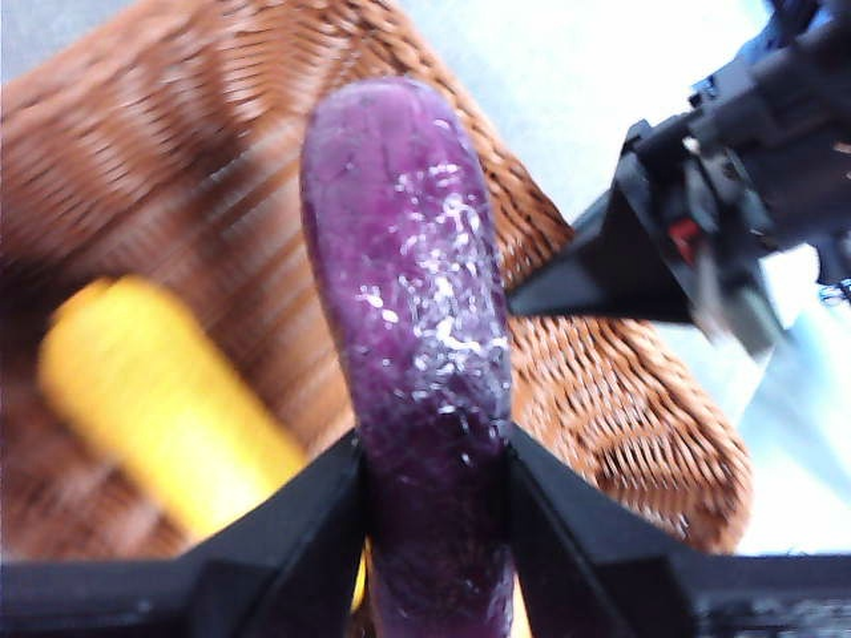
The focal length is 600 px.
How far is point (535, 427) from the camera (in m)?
0.338
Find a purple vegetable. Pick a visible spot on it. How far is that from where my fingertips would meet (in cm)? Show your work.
Where the fingertips would meet: pixel (435, 441), depth ≈ 13.3 cm
Purple vegetable: pixel (394, 198), depth ≈ 10.1 cm
Ahead = object depth − fingertip depth = 10.1 − 13.3 = -3.2 cm
Right of the fingertips ≈ -0.7 cm
Down from the fingertips ≈ -4.7 cm
Total distance = √(ahead² + right² + down²) = √((-3.2)² + (-0.7)² + (-4.7)²) = 5.7 cm
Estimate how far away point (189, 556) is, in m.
0.083
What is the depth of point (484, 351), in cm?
10.8
